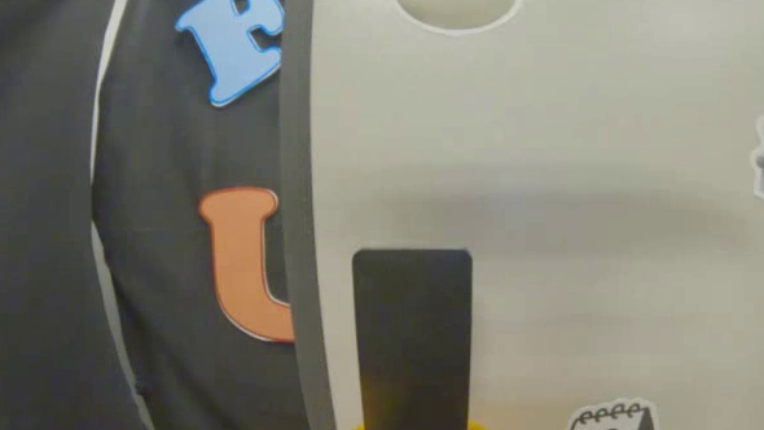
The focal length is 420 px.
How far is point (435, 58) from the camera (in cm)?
13.4
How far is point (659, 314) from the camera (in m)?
0.14
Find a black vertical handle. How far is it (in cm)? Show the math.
Position in the image: (409, 279)
Edge pixels: (363, 406), (466, 406)
Apparent span = 466 - 363 = 103 px
True span ~ 2.8 cm
Distance from the camera = focal length * true span / apparent span = 420 * 2.8 / 103 = 11.4 cm
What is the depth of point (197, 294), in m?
0.74
